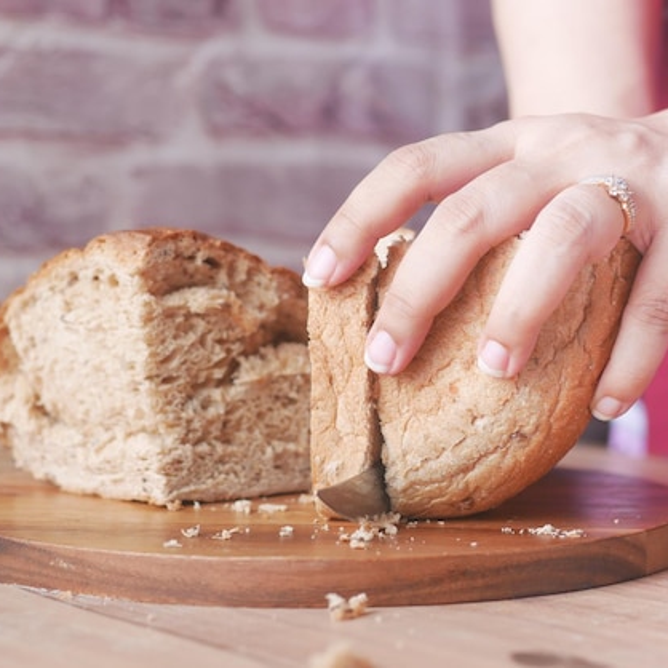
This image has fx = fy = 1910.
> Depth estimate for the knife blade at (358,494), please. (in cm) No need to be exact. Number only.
63
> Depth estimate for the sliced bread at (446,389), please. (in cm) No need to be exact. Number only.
62
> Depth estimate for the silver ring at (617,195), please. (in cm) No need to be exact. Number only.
62
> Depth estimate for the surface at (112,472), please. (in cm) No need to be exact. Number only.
69
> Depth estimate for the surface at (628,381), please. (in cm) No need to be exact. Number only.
63
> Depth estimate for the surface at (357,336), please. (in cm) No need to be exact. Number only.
63
